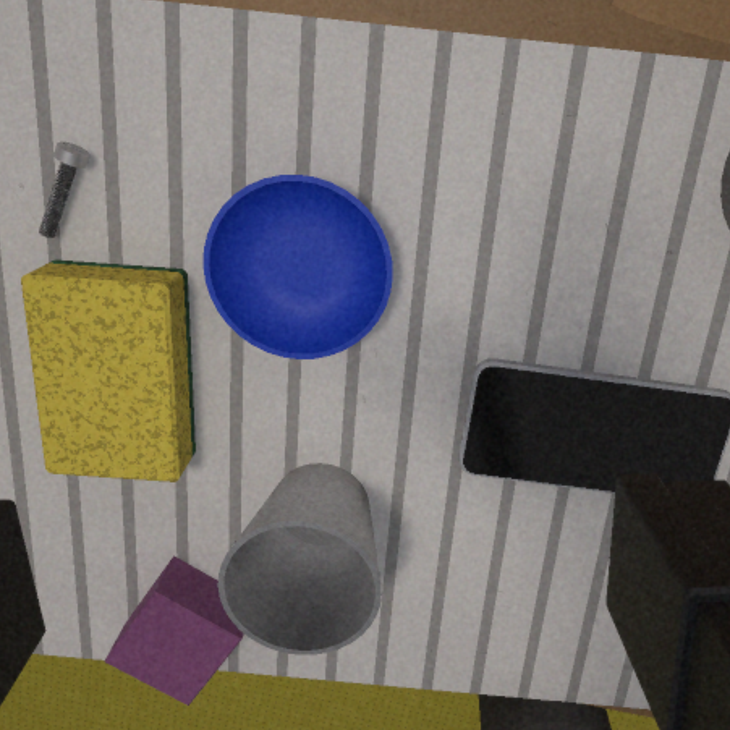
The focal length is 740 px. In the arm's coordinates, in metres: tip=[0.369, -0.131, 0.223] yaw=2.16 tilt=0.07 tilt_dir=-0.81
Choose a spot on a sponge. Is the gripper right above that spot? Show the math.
Sponge: pixel (112, 368)
Going straight down, the gripper lands at: (403, 201)
Offset right in the picture ~ -0.147 m
Offset up in the picture ~ -0.076 m
Picture right, in the arm's axes = (cos(yaw), sin(yaw)) = (cos(2.16), sin(2.16)) = (-0.556, 0.831)
Picture up, in the arm's axes = (-sin(yaw), cos(yaw)) = (-0.831, -0.556)
Move = offset right * picture right + offset up * picture up = -0.147 * (-0.556, 0.831) + (-0.076) * (-0.831, -0.556) = (0.145, -0.080) m
New position = tip + move = (0.369, -0.131) + (0.145, -0.080) = (0.514, -0.211) m
Length of the move = sqrt(0.145**2 + (-0.080)**2) = 0.166 m
Lined up (within 0.02 m)? 0.166 >= 0.02, so no
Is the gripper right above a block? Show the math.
Block: pixel (177, 633)
Going straight down, the gripper lands at: (403, 201)
Offset right in the picture ~ -0.136 m
Offset up in the picture ~ -0.241 m
Picture right, in the arm's axes = (cos(yaw), sin(yaw)) = (cos(2.16), sin(2.16)) = (-0.556, 0.831)
Picture up, in the arm's axes = (-sin(yaw), cos(yaw)) = (-0.831, -0.556)
Move = offset right * picture right + offset up * picture up = -0.136 * (-0.556, 0.831) + (-0.241) * (-0.831, -0.556) = (0.276, 0.021) m
New position = tip + move = (0.369, -0.131) + (0.276, 0.021) = (0.645, -0.110) m
Length of the move = sqrt(0.276**2 + 0.021**2) = 0.277 m
Lined up (within 0.02 m)? 0.277 >= 0.02, so no
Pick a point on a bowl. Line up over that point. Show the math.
Bowl: pixel (298, 266)
Going straight down, the gripper lands at: (403, 201)
Offset right in the picture ~ -0.055 m
Offset up in the picture ~ -0.032 m
Picture right, in the arm's axes = (cos(yaw), sin(yaw)) = (cos(2.16), sin(2.16)) = (-0.556, 0.831)
Picture up, in the arm's axes = (-sin(yaw), cos(yaw)) = (-0.831, -0.556)
Move = offset right * picture right + offset up * picture up = -0.055 * (-0.556, 0.831) + (-0.032) * (-0.831, -0.556) = (0.057, -0.028) m
New position = tip + move = (0.369, -0.131) + (0.057, -0.028) = (0.426, -0.159) m
Length of the move = sqrt(0.057**2 + (-0.028)**2) = 0.064 m
Lined up to begin with (within 0.02 m)? 0.064 >= 0.02, so no
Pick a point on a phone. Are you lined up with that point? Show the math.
Phone: pixel (589, 426)
Going straight down, the gripper lands at: (403, 201)
Offset right in the picture ~ 0.099 m
Offset up in the picture ~ -0.123 m
Picture right, in the arm's axes = (cos(yaw), sin(yaw)) = (cos(2.16), sin(2.16)) = (-0.556, 0.831)
Picture up, in the arm's axes = (-sin(yaw), cos(yaw)) = (-0.831, -0.556)
Move = offset right * picture right + offset up * picture up = 0.099 * (-0.556, 0.831) + (-0.123) * (-0.831, -0.556) = (0.047, 0.151) m
New position = tip + move = (0.369, -0.131) + (0.047, 0.151) = (0.416, 0.020) m
Length of the move = sqrt(0.047**2 + 0.151**2) = 0.158 m
Lined up (within 0.02 m)? 0.158 >= 0.02, so no
